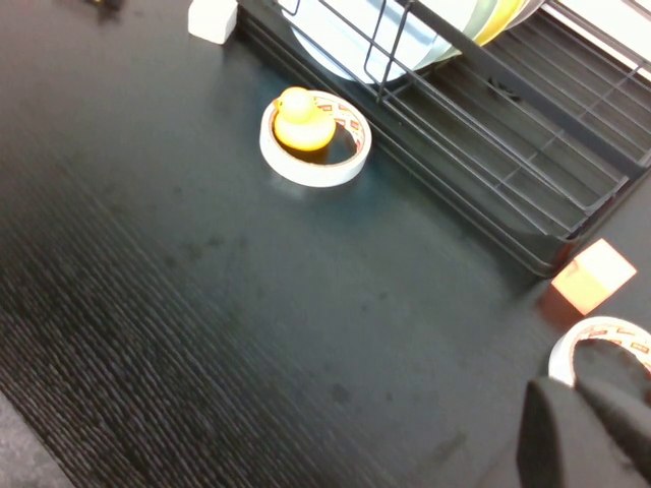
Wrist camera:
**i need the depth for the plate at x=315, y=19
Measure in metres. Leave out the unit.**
0.574

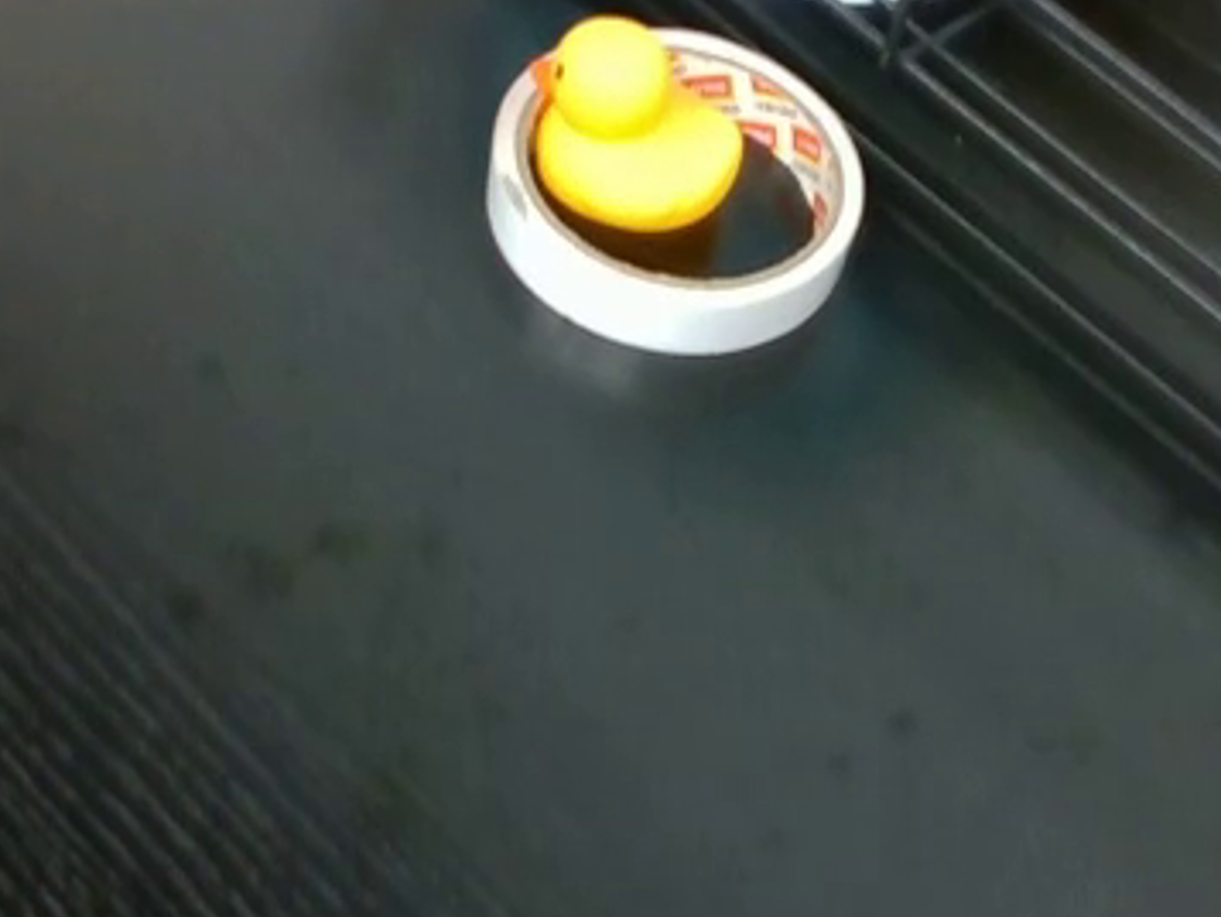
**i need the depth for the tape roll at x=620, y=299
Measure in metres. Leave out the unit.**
0.498

